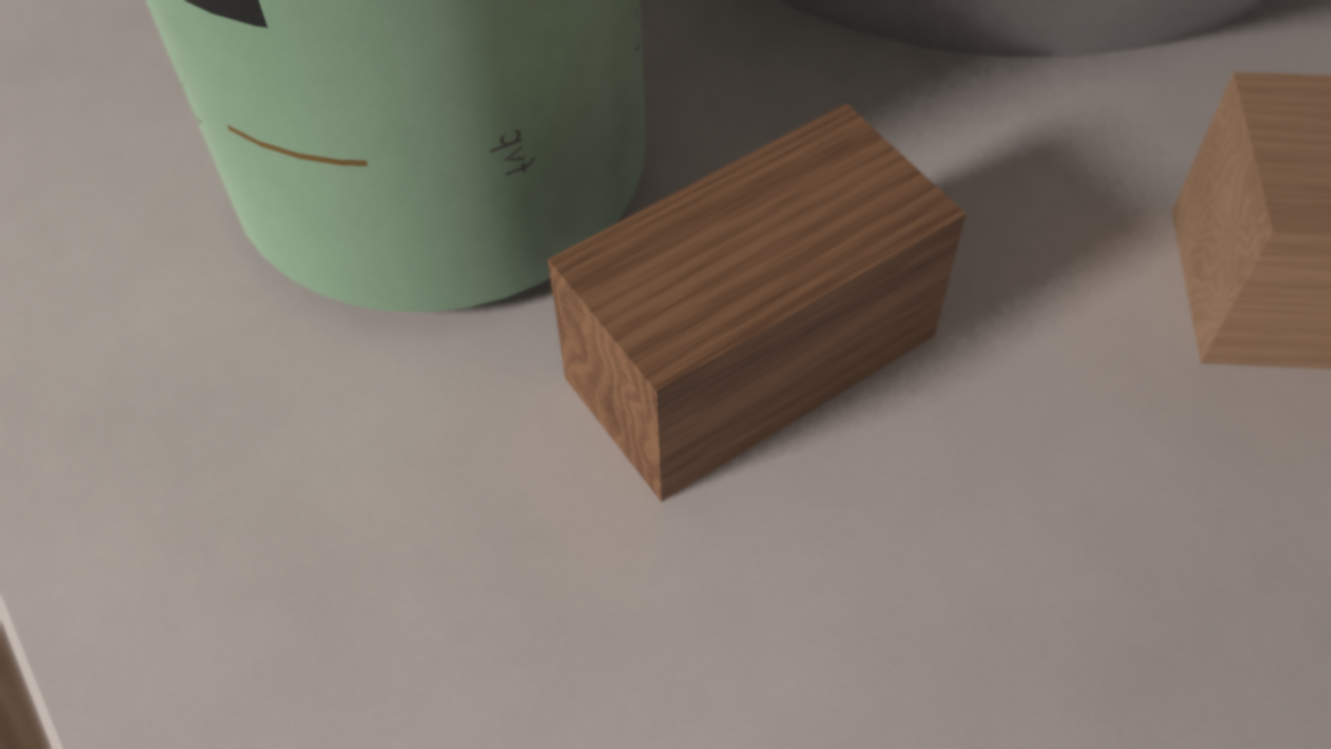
Of the block at (753, 296) and pixel (109, 179), which is a longer way from the camera?
Answer: Pixel (109, 179)
Going by depth from the camera, is pixel (1128, 18) the nearer one relative to pixel (549, 561)? Return a boolean.
Answer: False
I want to know how far pixel (1321, 145) is from the camera.
Answer: 23.5 centimetres
Depth reading at pixel (359, 282)?
Answer: 25.4 centimetres
Compute the depth of pixel (273, 9) in camera coordinates.
Answer: 19.9 centimetres
What depth would a depth sensor at the camera report for pixel (937, 173)?
Answer: 28.6 centimetres
